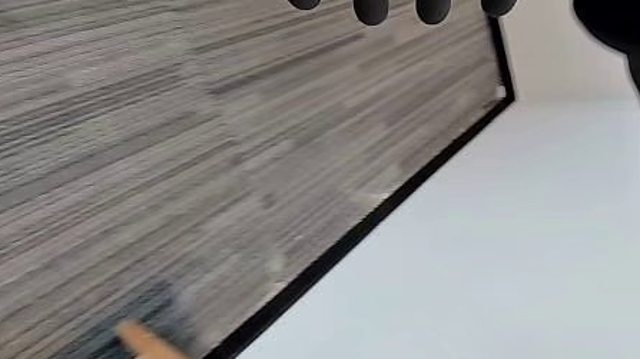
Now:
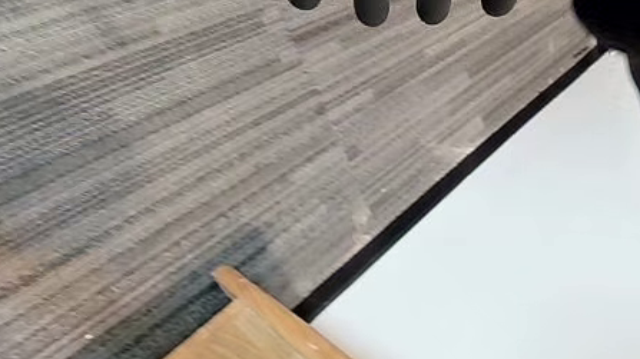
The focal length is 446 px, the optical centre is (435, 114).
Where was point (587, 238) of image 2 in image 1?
[484, 278]
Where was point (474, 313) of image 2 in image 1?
[379, 355]
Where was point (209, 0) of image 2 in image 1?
[127, 56]
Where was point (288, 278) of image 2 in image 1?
[196, 329]
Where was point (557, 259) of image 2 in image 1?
[457, 299]
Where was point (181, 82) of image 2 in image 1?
[91, 135]
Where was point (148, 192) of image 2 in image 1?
[51, 246]
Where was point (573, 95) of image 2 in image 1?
[482, 142]
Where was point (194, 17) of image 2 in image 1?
[109, 72]
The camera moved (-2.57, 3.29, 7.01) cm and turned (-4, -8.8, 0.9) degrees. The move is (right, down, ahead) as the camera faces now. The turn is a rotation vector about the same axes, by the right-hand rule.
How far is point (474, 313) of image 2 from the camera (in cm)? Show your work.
Same point in image 1: (379, 355)
Lens distortion: small
Corrected for the turn = (379, 355) rotated by (4, 8.8, -0.9) degrees = (452, 315)
Shift in x = 452 − 474 = -22 px
Pixels from centre = 452 − 435 = 17 px
Depth = (focal length × move right − pixels from centre × move ahead) / shift = (446 × (-2.57) − 17 × 7.01) / (-22) = (-1146.22 − 119.17) / (-22) = -1265.39 / (-22) = 57.5 cm
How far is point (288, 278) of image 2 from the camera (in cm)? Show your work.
Same point in image 1: (196, 329)
Lens distortion: small
Corrected for the turn = (196, 329) rotated by (4, 8.8, -0.9) degrees = (286, 282)
Shift in y = 282 − 278 = 4 px, too small to triangulate
Depth by eye ≈ 69.9 cm
